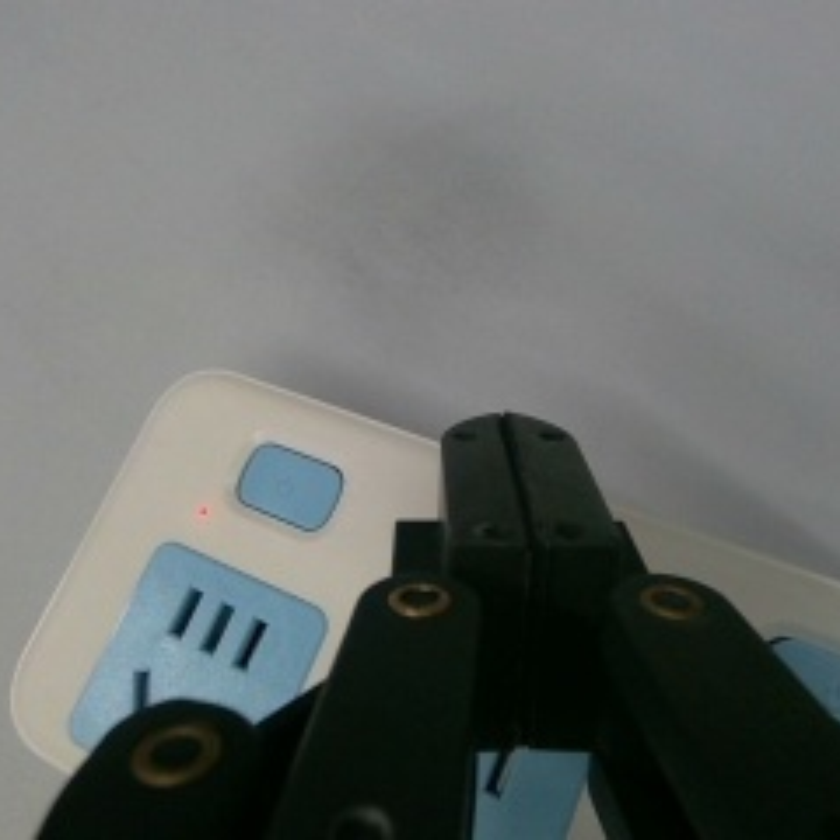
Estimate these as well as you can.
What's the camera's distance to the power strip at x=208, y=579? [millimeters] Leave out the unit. 123
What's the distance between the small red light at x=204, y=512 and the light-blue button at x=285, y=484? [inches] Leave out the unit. 0.6
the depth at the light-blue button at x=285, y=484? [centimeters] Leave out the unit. 12.6
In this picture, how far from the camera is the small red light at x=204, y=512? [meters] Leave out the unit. 0.127
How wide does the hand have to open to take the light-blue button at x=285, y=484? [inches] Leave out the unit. 0.4
